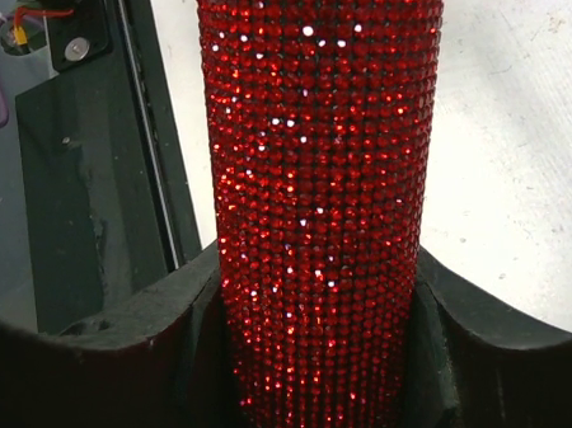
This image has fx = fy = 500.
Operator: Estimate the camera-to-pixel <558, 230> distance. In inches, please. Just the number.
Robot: 13.9
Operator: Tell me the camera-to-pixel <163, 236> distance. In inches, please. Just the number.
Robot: 18.1
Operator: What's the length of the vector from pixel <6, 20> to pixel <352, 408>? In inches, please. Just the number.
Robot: 26.8
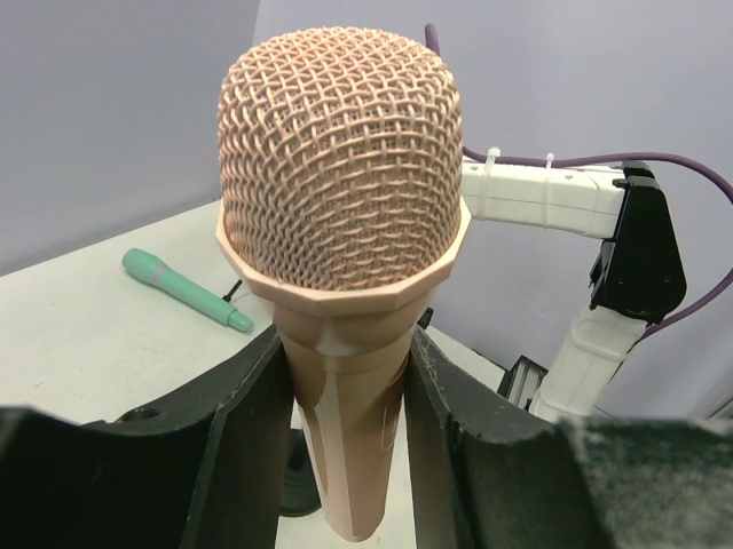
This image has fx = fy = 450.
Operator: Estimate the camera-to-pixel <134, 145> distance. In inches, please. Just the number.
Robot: 29.6
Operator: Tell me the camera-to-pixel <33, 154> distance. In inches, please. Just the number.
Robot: 24.2
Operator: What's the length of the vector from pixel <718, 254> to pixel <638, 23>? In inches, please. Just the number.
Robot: 14.0
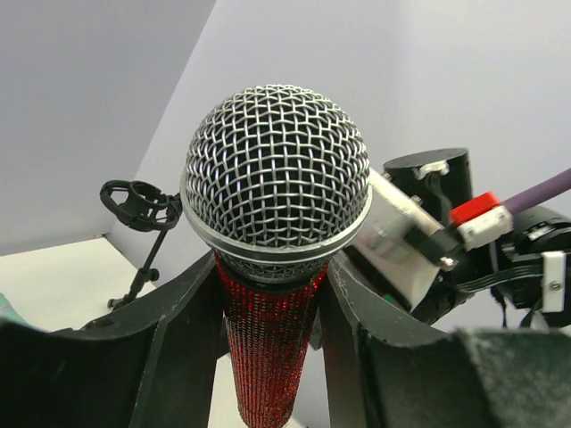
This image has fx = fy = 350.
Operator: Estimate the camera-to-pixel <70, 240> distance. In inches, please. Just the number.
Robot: 31.2
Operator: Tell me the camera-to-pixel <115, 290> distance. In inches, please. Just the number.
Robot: 28.5
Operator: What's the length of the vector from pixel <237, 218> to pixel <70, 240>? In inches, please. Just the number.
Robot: 33.7
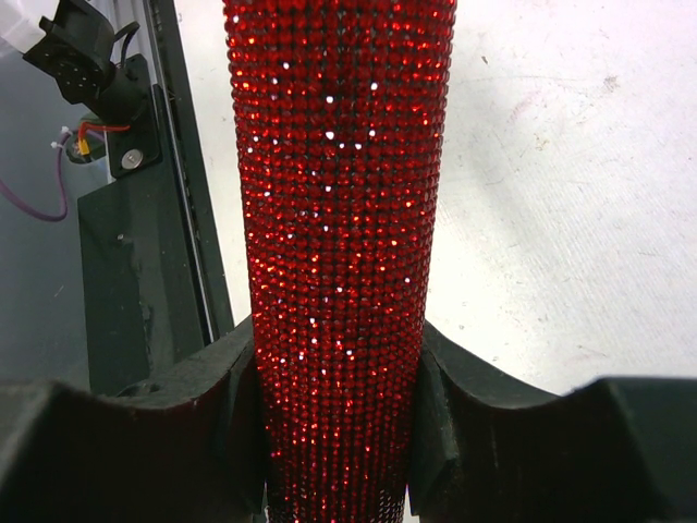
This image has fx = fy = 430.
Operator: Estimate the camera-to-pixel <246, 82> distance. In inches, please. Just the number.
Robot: 2.9
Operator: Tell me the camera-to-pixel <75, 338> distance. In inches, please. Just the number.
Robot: 18.4
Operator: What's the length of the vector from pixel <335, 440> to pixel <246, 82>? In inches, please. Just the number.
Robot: 2.8
